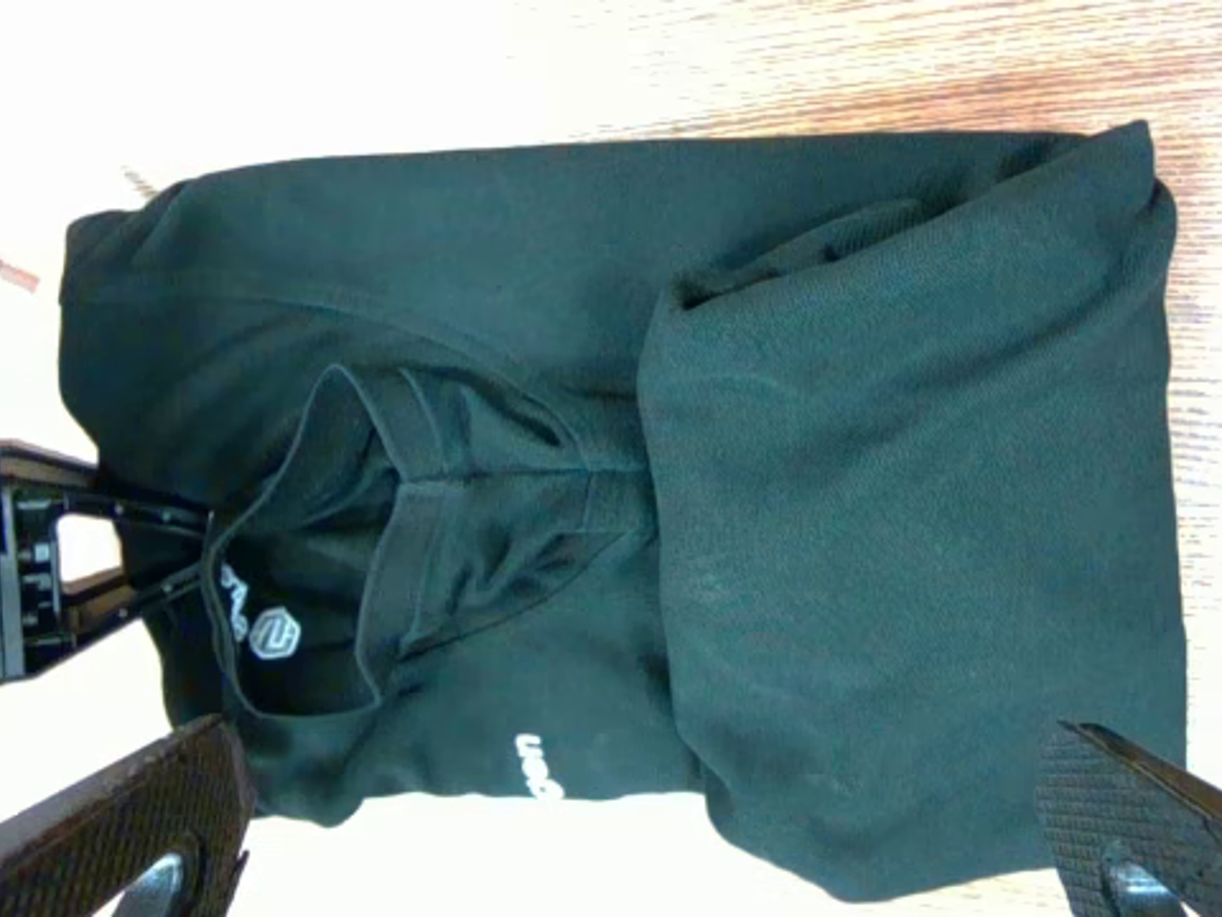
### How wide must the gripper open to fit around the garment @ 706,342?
7.9 in.

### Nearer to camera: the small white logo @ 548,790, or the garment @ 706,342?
The garment.

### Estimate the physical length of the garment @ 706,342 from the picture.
11.3 in.

